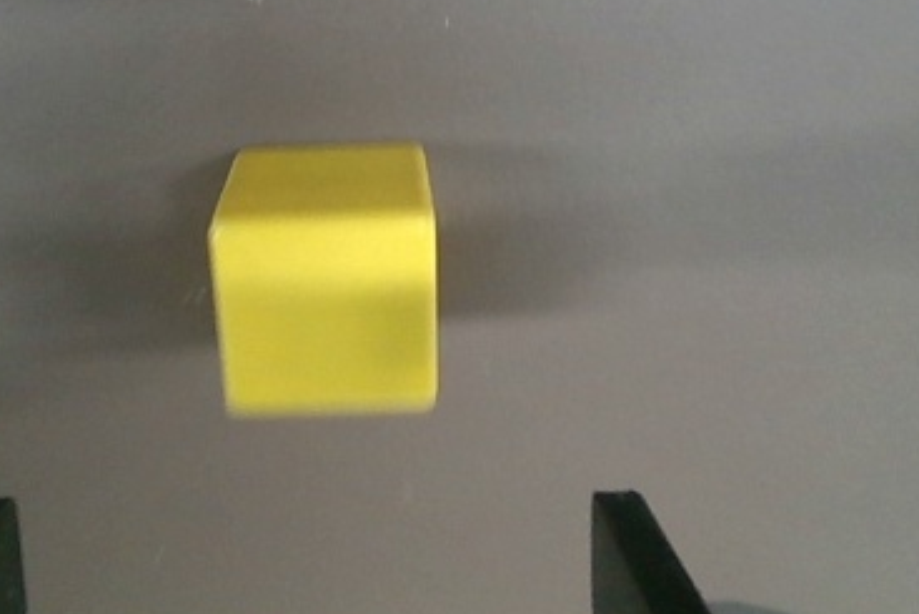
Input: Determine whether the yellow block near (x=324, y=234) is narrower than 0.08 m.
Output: Yes
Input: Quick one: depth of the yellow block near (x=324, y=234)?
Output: About 21.3 cm
